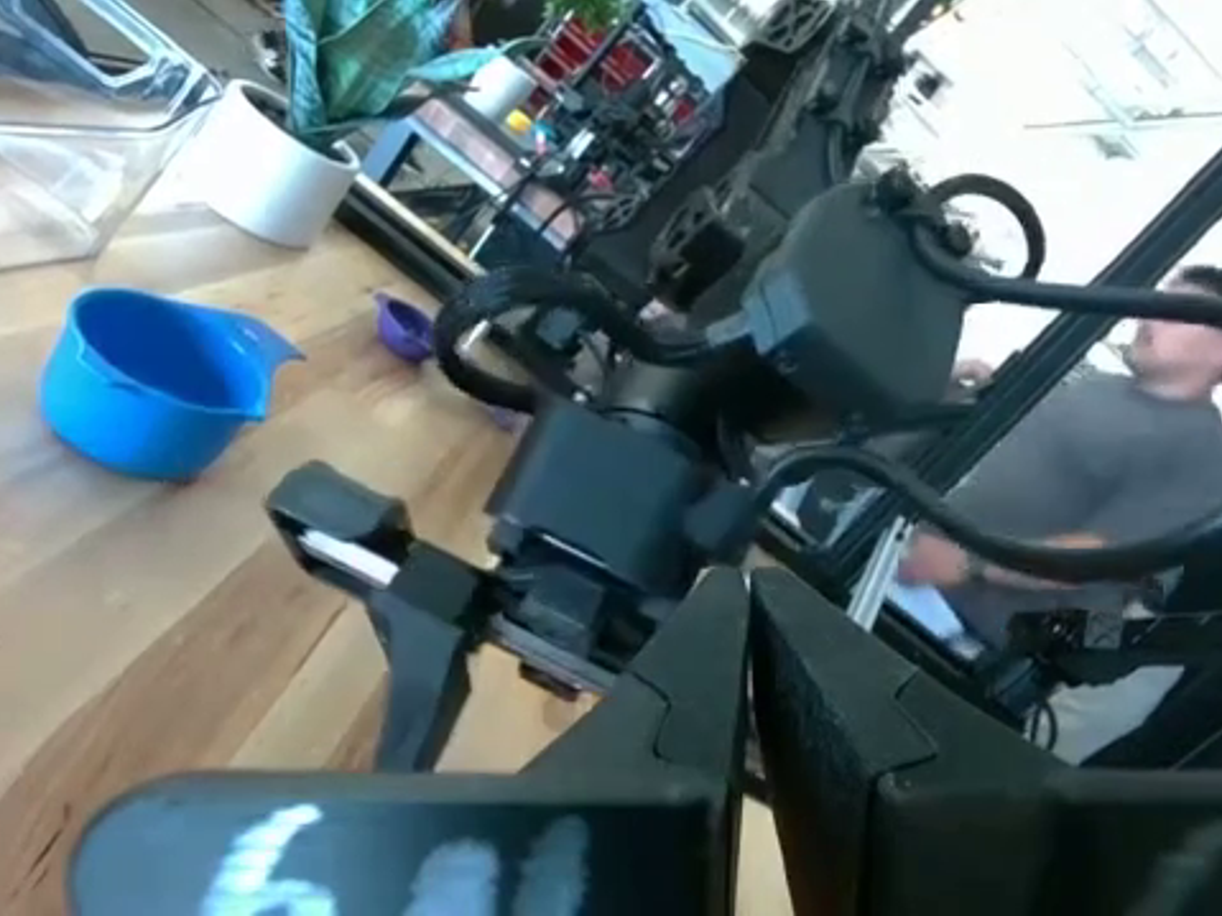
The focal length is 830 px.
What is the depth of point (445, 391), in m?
0.599
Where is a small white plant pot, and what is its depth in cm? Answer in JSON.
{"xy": [274, 187], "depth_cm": 57.0}
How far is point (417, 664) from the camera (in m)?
0.223
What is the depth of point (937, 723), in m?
0.065
